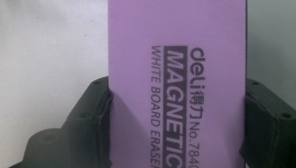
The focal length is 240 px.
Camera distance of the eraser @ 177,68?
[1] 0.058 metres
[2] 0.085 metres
2
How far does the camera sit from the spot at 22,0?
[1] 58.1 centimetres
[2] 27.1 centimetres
2
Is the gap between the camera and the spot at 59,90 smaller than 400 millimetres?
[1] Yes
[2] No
1
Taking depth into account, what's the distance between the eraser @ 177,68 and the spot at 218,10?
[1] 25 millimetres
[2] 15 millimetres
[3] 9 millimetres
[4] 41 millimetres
1
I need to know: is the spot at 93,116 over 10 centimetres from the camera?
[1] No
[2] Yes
1
